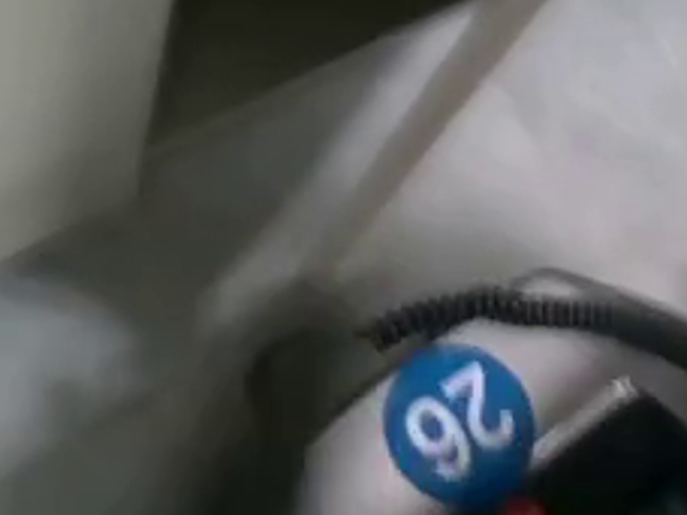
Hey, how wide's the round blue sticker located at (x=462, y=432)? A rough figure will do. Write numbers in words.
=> ninety-eight millimetres
